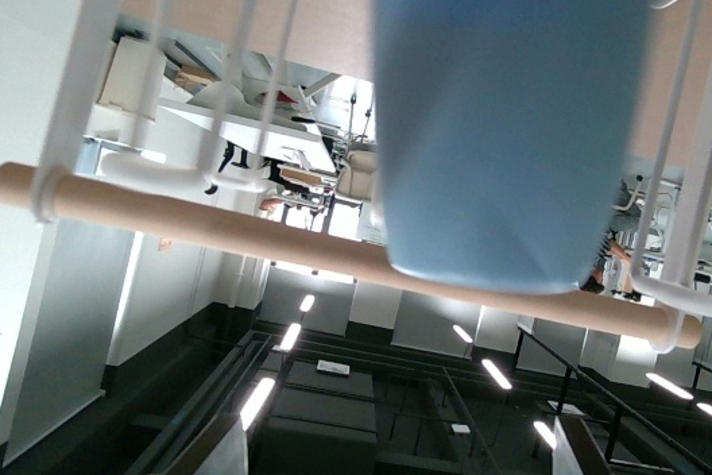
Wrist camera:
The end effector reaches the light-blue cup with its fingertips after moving 2.9 cm right, 9.7 cm up and 2.2 cm back.
